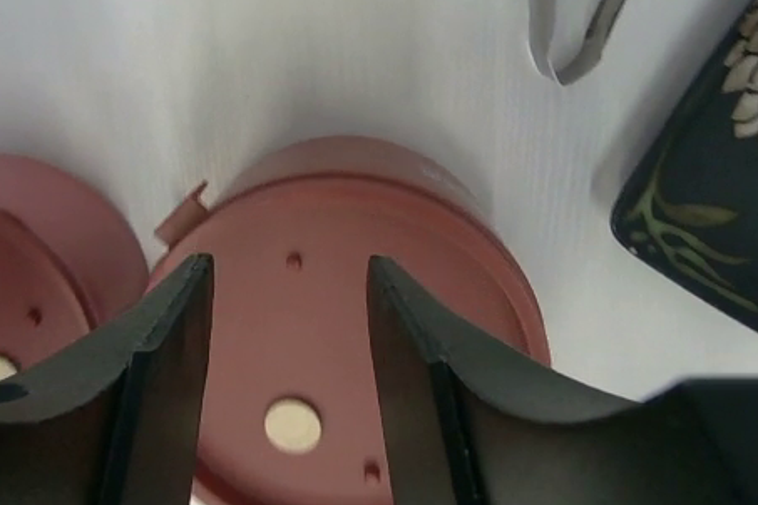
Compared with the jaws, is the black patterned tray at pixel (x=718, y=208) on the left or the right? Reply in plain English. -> Should be right.
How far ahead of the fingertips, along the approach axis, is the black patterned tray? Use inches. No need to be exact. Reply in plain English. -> 4 inches.
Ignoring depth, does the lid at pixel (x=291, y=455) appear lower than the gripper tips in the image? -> Yes.
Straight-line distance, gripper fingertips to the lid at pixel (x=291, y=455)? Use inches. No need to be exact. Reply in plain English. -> My estimate: 5 inches.
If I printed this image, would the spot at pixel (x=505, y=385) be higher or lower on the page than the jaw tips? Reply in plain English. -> The spot at pixel (x=505, y=385) is lower in the image.
